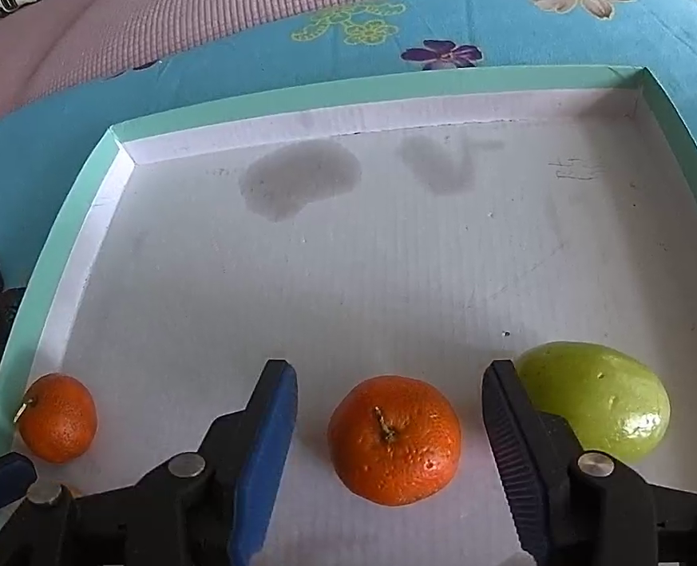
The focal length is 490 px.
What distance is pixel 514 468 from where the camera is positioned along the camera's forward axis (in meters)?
0.090

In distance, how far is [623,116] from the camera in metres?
0.206

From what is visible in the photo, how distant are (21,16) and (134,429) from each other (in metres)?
0.838

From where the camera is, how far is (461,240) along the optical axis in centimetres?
19.3

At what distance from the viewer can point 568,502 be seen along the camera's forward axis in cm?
7.1

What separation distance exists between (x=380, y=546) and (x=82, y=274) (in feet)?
0.629

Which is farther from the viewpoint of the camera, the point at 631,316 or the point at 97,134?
the point at 97,134

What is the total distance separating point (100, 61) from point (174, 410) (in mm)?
390

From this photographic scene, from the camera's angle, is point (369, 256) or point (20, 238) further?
point (20, 238)

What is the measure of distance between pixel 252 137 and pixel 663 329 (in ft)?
0.703

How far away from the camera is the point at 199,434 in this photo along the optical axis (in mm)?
172

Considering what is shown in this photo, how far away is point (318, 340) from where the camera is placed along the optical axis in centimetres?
18.3

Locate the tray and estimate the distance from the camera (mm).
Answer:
(69,242), 220 mm

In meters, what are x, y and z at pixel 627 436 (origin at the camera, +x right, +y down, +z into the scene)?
(0.073, 0.043, 0.111)

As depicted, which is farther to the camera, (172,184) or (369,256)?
(172,184)

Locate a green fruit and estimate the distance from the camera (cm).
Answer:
[596, 409], 11.3 cm

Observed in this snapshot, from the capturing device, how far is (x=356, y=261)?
0.653ft

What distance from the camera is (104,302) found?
0.712ft

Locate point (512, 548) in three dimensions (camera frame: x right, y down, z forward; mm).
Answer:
(49, 84, 130)
